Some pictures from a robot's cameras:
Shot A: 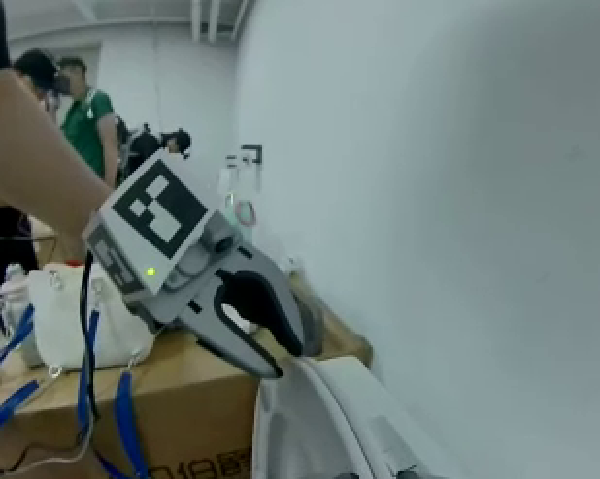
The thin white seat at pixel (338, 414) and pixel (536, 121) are 343 millimetres apart.
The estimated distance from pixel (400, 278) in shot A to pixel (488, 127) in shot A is 265 millimetres.
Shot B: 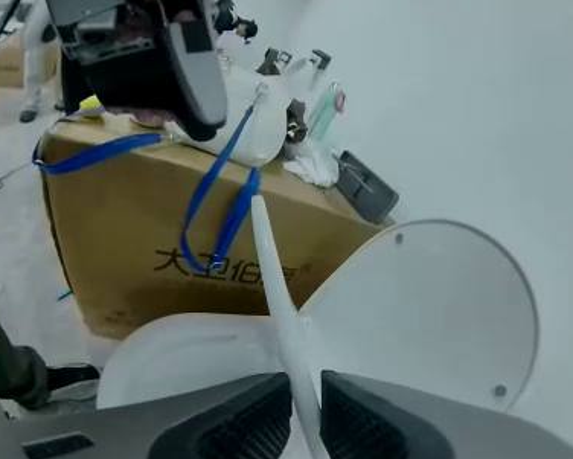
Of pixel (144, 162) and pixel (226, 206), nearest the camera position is pixel (144, 162).
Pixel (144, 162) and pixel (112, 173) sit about 61 millimetres from each other.
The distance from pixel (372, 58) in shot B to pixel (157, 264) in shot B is 1297 millimetres.
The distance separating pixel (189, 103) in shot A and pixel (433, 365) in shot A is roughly 4242 millimetres.
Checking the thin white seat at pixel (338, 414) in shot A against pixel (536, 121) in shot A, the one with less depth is the thin white seat at pixel (338, 414) in shot A.
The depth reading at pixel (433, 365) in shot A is 375 millimetres.
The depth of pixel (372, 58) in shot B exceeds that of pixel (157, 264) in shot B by 508 millimetres.
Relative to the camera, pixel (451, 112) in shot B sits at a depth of 571 millimetres.
